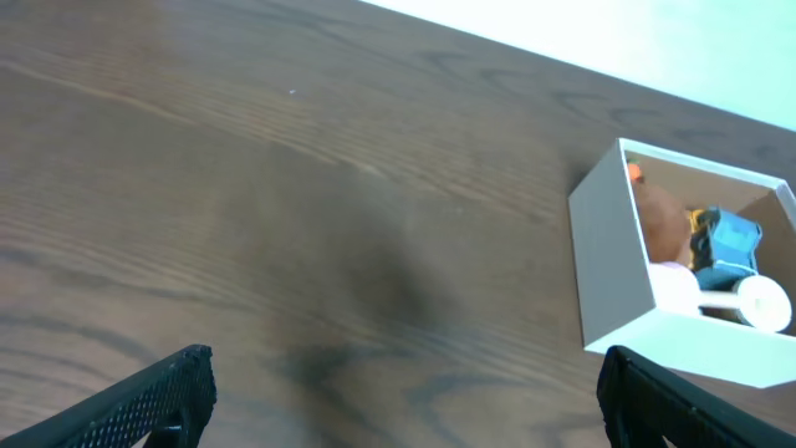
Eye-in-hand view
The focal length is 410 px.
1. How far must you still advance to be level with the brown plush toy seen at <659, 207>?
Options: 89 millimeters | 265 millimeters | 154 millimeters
265 millimeters
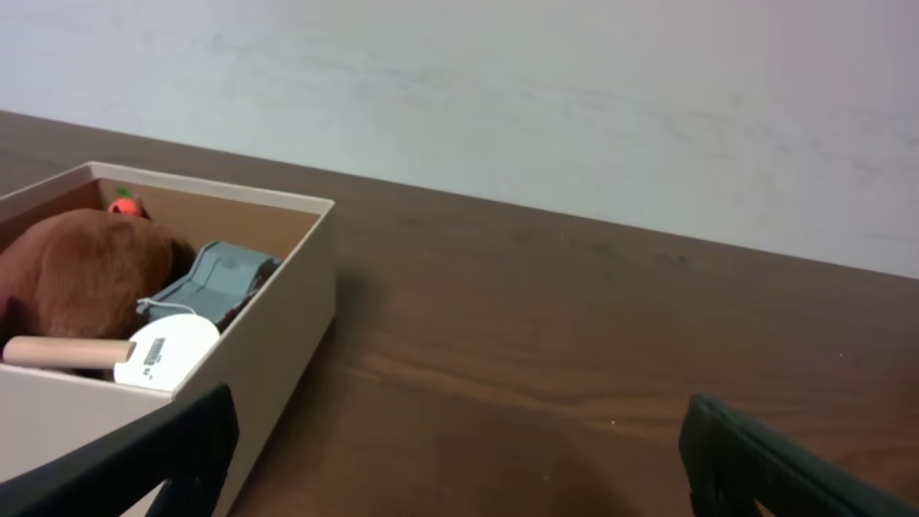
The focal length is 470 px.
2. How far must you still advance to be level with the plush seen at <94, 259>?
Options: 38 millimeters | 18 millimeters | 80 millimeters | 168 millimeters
168 millimeters
